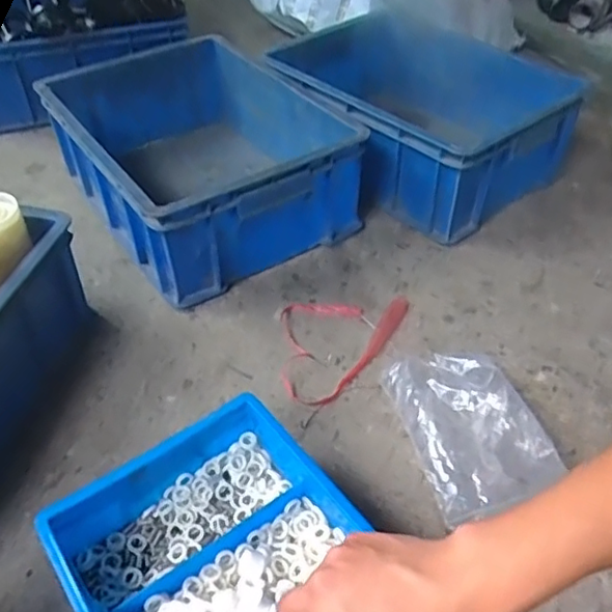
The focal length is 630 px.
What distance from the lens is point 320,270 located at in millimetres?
817

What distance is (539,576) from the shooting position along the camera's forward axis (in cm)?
34.3

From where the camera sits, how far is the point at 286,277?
31.91 inches

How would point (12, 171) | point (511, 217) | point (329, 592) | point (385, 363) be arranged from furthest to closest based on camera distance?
point (12, 171)
point (511, 217)
point (385, 363)
point (329, 592)

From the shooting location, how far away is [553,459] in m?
0.582

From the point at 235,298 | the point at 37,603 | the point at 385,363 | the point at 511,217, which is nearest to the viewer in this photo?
the point at 37,603

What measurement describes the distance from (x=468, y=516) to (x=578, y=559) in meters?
0.190

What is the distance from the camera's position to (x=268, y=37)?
142.9cm

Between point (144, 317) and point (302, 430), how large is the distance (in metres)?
0.254

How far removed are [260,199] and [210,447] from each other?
0.969 ft

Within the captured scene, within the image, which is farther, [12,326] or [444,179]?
[444,179]

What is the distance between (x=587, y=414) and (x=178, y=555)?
421 mm

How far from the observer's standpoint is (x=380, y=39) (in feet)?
3.559

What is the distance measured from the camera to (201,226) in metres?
0.701

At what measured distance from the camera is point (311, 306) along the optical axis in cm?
76.4

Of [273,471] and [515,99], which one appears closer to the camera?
[273,471]

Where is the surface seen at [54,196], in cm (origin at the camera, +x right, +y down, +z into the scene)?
(-37.9, -16.5, 95.0)

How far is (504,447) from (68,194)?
0.719 meters

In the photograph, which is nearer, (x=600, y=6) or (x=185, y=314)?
(x=185, y=314)

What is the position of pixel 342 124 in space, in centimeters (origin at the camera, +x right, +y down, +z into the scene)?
(4.6, -22.8, 79.2)

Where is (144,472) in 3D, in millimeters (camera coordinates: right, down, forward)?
(-133, 137, 519)

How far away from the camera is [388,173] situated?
2.834 ft

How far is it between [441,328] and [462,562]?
404mm
